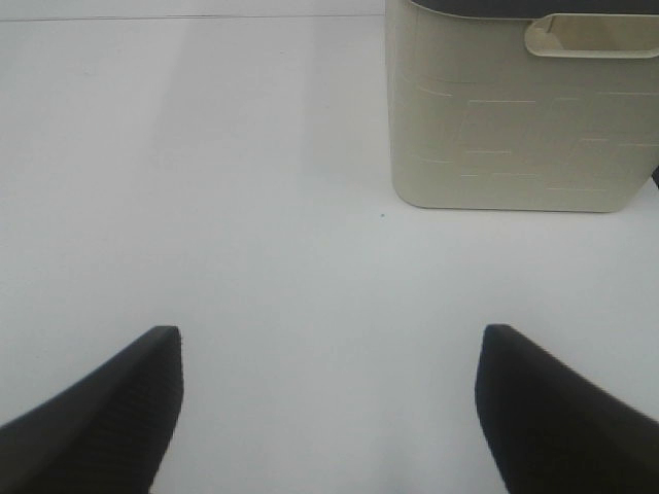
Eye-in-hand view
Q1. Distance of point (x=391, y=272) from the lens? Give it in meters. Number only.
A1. 0.415

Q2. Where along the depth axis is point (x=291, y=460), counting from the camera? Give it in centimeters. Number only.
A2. 32.3

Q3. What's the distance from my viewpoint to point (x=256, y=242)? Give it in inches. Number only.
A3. 17.1

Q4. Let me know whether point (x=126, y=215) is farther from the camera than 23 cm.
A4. Yes

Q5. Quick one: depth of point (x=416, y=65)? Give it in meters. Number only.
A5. 0.354

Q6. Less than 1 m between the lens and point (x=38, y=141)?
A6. Yes

